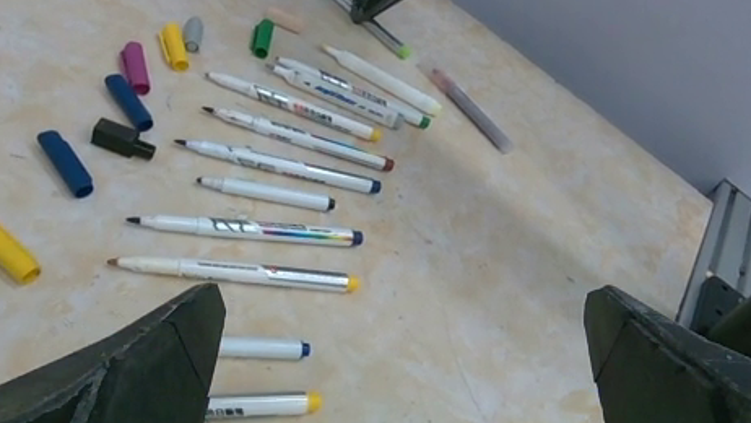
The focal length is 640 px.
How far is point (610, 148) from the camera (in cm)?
65.2
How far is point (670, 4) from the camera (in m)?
0.673
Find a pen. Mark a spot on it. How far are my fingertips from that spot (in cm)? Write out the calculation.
Where the fingertips would meet: pixel (405, 302), depth: about 14.9 cm
Pen: pixel (200, 226), depth: about 34.6 cm
Forward = object depth - fingertip depth = 34.6 - 14.9 = 19.7 cm
Right of the fingertips: about -11.0 cm
Down from the fingertips: about -1.6 cm
Straight-line distance = sqrt(forward^2 + right^2 + down^2) = sqrt(19.7^2 + (-11.0)^2 + (-1.6)^2) = 22.6 cm
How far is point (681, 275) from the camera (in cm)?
54.8
